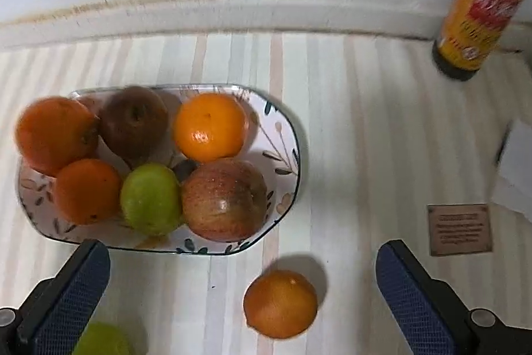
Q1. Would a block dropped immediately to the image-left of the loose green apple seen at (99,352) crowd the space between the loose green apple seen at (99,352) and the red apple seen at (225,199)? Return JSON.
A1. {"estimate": "no"}

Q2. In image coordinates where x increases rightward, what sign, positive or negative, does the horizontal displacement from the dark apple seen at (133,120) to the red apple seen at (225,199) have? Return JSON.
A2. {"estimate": "positive"}

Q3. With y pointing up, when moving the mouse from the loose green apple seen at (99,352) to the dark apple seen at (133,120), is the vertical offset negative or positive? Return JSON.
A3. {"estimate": "positive"}

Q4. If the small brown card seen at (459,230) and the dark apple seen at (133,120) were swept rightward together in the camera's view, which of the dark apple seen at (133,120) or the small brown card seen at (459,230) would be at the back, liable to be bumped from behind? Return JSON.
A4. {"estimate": "the dark apple"}

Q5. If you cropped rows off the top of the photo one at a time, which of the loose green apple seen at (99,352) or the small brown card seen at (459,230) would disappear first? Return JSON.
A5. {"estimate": "the small brown card"}

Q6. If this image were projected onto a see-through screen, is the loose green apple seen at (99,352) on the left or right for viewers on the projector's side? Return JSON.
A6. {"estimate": "left"}

